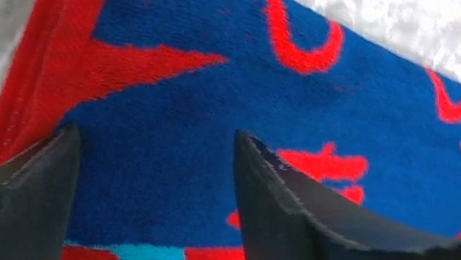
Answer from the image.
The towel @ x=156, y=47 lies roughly 3.0 centimeters from the fingertips.
